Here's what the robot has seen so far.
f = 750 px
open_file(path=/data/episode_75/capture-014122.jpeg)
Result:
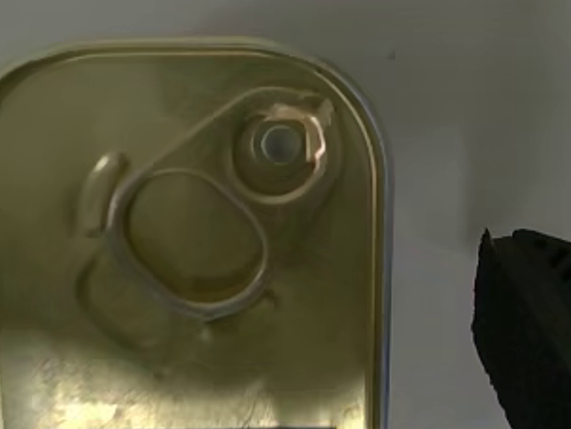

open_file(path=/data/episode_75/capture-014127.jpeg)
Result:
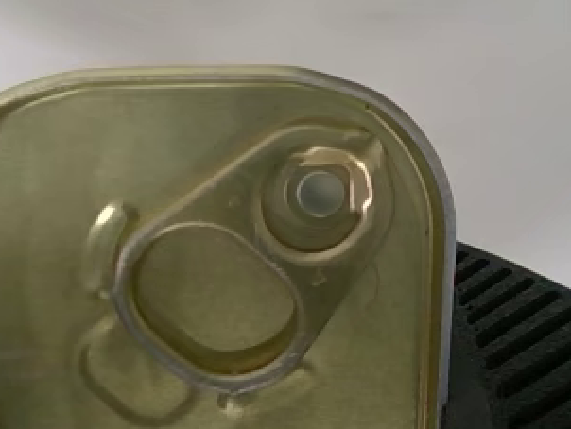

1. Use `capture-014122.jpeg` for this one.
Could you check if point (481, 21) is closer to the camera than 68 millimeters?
No
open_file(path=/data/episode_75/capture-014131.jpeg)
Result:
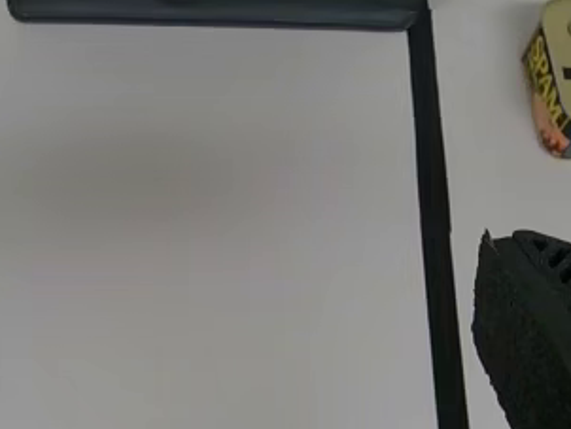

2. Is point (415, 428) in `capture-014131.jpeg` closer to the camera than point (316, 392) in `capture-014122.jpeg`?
No
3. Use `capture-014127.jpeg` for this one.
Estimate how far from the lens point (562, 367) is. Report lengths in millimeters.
About 83 millimeters
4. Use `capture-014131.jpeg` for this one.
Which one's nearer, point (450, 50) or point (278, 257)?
Point (278, 257)
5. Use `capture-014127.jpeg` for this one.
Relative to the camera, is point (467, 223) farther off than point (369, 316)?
Yes
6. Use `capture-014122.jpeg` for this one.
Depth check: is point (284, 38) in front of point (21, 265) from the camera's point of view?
No
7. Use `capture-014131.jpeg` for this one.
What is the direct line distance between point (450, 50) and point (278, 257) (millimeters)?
About 204 millimeters
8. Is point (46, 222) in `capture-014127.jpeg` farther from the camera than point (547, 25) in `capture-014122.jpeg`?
No
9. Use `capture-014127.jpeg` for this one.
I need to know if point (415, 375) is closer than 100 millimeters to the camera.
Yes
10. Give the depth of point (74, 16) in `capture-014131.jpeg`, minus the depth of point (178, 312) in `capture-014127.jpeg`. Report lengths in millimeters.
444 millimeters
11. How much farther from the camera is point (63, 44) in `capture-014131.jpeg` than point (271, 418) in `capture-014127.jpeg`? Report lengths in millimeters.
443 millimeters
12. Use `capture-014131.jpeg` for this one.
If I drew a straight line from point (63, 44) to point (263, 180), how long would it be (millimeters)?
About 178 millimeters
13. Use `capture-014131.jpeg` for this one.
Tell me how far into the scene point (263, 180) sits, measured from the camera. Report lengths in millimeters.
About 486 millimeters
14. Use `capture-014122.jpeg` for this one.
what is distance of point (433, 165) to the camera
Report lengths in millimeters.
About 147 millimeters
